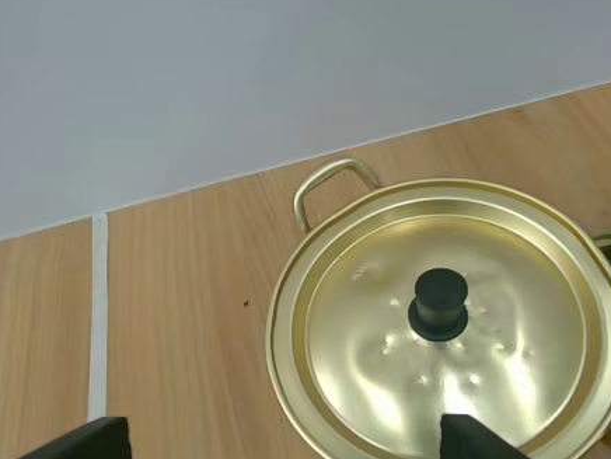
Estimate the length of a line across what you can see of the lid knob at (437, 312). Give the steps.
Physical size: about 3.3 cm
Edge pixels: (437, 268), (437, 340)
Size in pixels = 340 - 268 = 72 px
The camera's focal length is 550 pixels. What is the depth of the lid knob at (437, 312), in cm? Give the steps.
Depth = focal length * physical size / size in pixels = 550 * 3.3 / 72 = 25.2 cm
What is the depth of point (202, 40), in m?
0.32
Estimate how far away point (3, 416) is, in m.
0.36
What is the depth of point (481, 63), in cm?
38.7
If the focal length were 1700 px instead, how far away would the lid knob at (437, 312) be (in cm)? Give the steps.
Depth = focal length * physical size / size in pixels = 1700 * 3.3 / 72 = 77.9 cm
